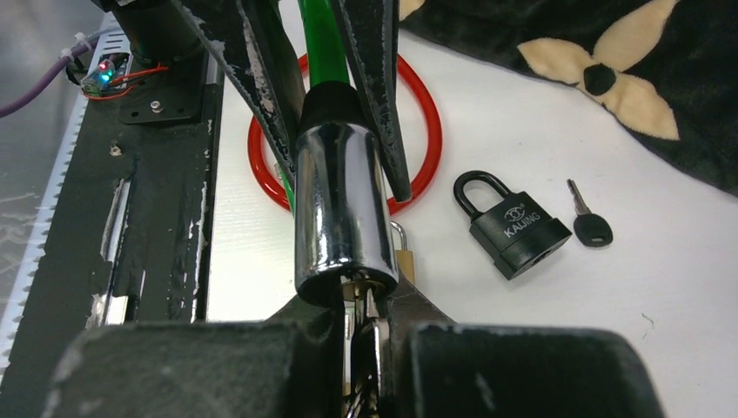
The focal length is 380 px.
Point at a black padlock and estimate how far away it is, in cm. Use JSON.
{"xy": [519, 234], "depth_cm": 26.4}
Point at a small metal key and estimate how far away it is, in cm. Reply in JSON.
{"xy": [593, 231], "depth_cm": 29.0}
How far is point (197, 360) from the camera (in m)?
0.03
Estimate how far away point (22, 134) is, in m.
0.33
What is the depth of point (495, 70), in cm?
38.6
